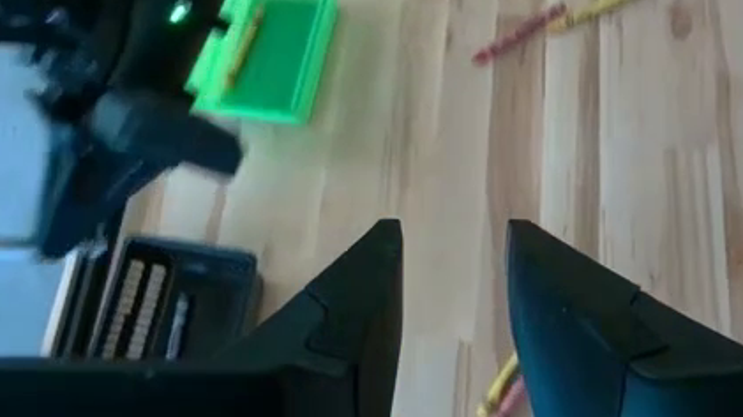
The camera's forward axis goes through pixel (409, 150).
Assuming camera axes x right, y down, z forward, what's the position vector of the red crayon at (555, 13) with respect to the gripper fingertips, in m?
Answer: (0.118, -0.138, 0.388)
